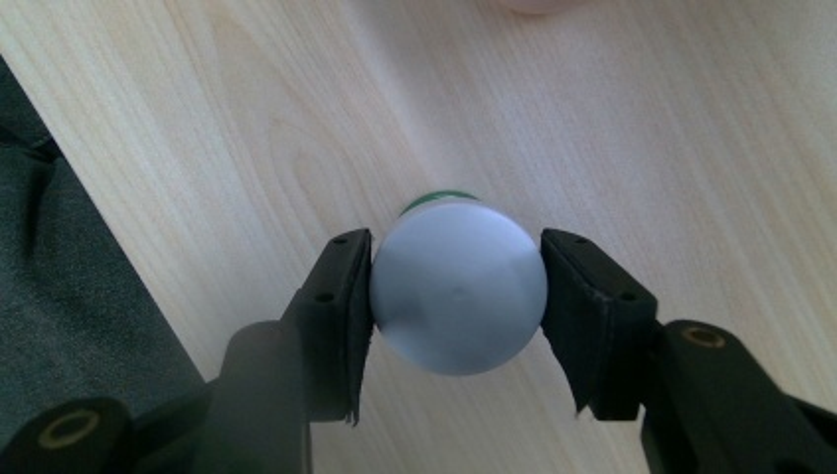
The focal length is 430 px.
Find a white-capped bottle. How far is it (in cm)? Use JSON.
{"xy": [456, 289], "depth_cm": 8.4}
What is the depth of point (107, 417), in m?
0.053
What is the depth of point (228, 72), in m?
0.141
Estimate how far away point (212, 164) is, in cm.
14.6
